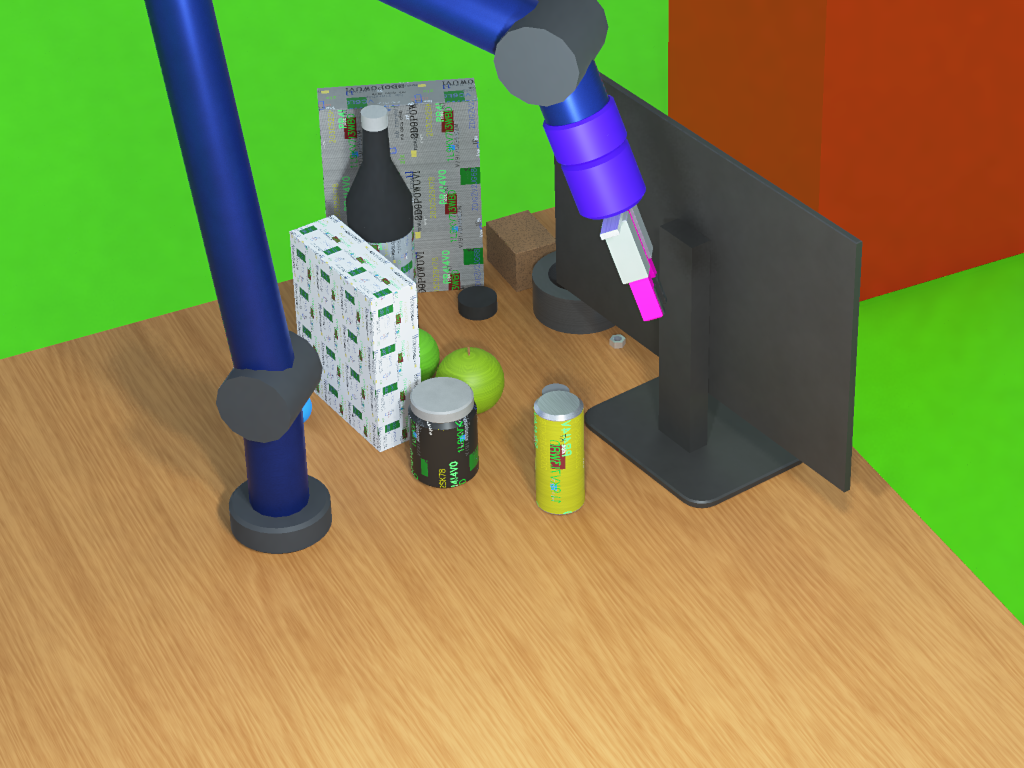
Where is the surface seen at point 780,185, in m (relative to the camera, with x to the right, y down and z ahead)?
(0.432, -0.319, 4.978)

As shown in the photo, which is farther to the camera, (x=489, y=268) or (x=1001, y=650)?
(x=489, y=268)

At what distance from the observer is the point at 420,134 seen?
3.577 metres

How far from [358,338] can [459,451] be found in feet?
0.552

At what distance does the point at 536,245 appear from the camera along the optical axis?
12.079 ft

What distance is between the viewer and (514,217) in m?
3.733

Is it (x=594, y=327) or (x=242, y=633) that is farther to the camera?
(x=594, y=327)

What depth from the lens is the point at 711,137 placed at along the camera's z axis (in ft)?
16.962

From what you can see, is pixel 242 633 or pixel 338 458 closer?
pixel 242 633

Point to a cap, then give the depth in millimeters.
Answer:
(477, 303), 3650 millimeters

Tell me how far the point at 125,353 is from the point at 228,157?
61.2 cm

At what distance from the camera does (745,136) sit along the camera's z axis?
16.562 feet

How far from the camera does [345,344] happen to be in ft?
11.232

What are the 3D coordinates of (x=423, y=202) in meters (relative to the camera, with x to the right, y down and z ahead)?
(-0.104, -0.213, 3.631)

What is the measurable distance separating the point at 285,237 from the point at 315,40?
675 millimetres

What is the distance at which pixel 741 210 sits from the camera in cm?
320.4

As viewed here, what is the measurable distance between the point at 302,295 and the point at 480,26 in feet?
2.215

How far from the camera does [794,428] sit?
327.3 centimetres
